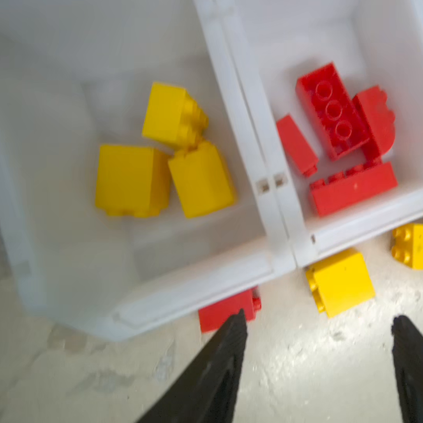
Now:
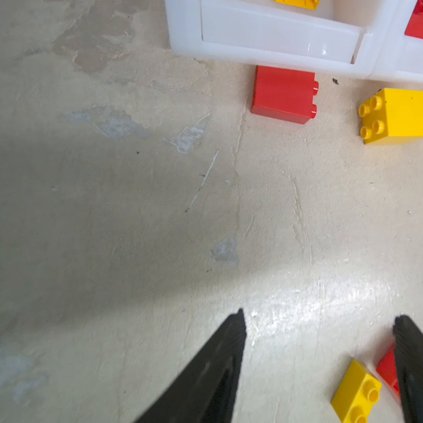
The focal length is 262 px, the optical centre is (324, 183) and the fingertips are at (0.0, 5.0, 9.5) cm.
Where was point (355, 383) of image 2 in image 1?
out of view
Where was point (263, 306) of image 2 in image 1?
out of view
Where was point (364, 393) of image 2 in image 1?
out of view
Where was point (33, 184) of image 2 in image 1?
out of view
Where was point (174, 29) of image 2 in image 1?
[108, 337]
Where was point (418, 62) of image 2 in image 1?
[341, 235]
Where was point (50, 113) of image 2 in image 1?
[61, 395]
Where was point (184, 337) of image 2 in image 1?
out of view
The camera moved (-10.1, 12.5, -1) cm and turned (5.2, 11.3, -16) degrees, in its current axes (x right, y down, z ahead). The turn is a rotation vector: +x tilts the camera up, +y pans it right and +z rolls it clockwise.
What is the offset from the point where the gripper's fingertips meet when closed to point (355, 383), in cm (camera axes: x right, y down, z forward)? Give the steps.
Match in image 1: out of view, so can't triangulate
Depth ≈ 17.5 cm
Right of the camera ≈ 2.1 cm
Down from the camera ≈ 12.6 cm
From the fingertips = (right, down, depth) - fingertips = (2.1, 12.6, 17.5) - (0.0, 5.0, 9.5) = (2.1, 7.6, 8.0) cm
If I closed now, would that point be between the fingertips? no
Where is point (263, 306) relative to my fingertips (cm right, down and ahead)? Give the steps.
Match in image 1: out of view, so can't triangulate
Depth ≈ 16.8 cm
Right of the camera ≈ -3.9 cm
Down from the camera ≈ 7.4 cm
From the fingertips = (right, down, depth) - fingertips = (-3.9, 7.4, 16.8) - (0.0, 5.0, 9.5) = (-3.9, 2.4, 7.3) cm
If I closed now, would that point be between the fingertips? no
